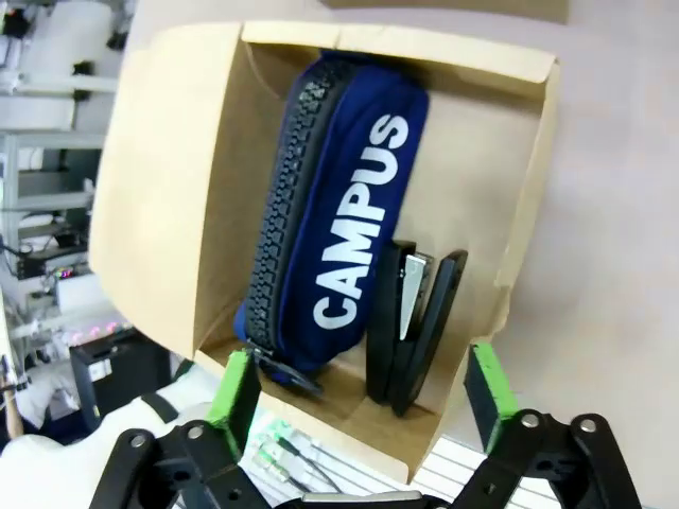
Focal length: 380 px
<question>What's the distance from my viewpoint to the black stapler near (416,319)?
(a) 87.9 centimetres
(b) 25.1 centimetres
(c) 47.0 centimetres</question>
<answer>(b) 25.1 centimetres</answer>
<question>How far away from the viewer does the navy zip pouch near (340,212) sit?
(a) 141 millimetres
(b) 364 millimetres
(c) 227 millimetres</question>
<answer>(c) 227 millimetres</answer>
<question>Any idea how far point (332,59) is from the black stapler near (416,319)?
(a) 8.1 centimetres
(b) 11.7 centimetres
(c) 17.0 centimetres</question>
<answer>(c) 17.0 centimetres</answer>
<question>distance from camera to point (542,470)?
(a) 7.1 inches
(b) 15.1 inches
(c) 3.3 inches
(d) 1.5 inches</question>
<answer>(c) 3.3 inches</answer>
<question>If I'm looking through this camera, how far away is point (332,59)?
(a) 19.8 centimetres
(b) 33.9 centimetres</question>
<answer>(a) 19.8 centimetres</answer>
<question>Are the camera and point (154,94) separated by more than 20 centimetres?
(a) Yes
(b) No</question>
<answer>(a) Yes</answer>
